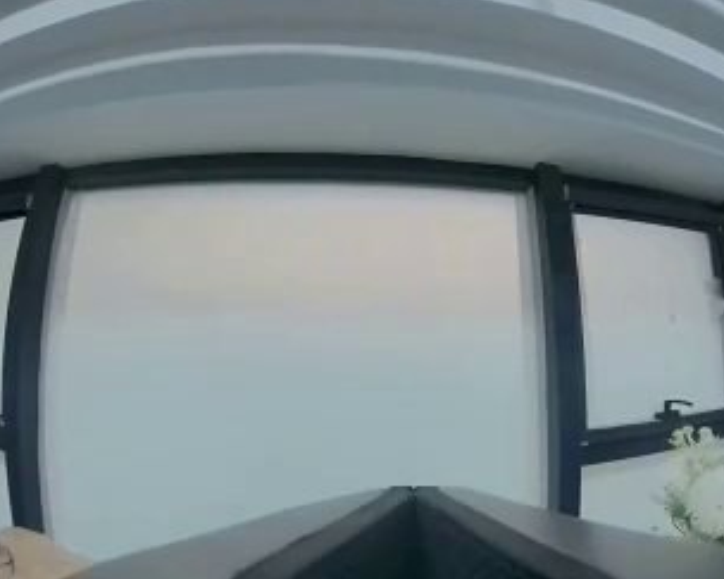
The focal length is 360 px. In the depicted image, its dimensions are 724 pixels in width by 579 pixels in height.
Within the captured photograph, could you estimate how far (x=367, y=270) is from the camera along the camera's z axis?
1038 millimetres

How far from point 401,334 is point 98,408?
0.927 m

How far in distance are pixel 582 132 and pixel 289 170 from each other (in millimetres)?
853

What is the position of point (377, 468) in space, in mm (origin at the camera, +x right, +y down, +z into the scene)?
(35, 484, 907)

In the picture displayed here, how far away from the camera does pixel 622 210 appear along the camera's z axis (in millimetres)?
1052

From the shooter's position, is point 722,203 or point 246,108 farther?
point 722,203

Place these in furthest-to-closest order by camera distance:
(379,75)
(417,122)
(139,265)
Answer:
(139,265) → (417,122) → (379,75)

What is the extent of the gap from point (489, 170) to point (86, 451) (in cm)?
151.4

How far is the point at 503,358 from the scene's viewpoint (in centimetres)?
98.7

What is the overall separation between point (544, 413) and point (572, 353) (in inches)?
7.76

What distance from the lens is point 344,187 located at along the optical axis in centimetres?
109.9

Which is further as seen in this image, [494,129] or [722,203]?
[722,203]

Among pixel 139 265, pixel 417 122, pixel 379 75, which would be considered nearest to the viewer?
pixel 379 75

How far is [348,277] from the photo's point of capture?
1.031 metres

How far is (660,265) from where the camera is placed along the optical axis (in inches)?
40.99

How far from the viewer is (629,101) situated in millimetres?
832

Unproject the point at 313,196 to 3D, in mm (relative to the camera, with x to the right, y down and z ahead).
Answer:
(-150, -283, 1089)

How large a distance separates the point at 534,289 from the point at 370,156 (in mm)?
652

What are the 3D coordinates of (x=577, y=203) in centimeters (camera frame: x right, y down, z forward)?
(69.4, -29.0, 103.9)

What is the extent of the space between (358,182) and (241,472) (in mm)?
909

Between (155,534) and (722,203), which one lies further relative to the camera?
(722,203)

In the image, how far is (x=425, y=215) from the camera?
3.560 ft

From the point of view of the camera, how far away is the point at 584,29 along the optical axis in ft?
2.441
